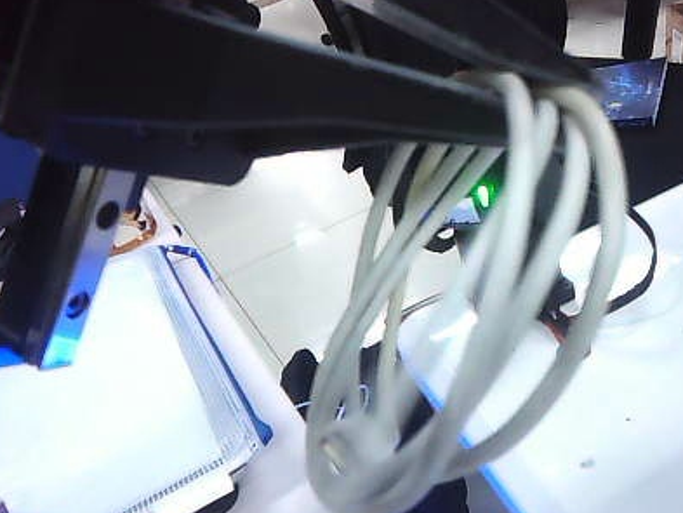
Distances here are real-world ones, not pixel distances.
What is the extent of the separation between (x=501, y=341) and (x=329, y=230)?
2.497 metres

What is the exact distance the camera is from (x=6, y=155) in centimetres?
252.7

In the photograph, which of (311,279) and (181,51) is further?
(311,279)

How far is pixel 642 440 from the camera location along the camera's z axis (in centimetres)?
38.7

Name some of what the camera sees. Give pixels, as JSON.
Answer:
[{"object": "white charging cable", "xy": [468, 317]}]

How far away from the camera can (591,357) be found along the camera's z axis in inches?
17.61

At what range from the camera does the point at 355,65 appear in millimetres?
126

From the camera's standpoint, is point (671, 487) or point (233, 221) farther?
point (233, 221)

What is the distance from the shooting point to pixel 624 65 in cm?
143.1

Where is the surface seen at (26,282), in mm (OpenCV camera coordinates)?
(-64, 5, 163)

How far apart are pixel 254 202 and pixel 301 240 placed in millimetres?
426

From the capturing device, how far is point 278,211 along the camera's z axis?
9.283 ft

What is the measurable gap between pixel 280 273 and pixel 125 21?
233.0 cm

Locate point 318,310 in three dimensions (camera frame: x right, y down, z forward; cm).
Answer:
(-6.4, 15.3, 222.2)

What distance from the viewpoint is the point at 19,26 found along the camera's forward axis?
0.135 m

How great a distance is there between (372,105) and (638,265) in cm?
42.0

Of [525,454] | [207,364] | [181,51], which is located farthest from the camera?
[207,364]

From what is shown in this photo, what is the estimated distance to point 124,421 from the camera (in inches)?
18.74
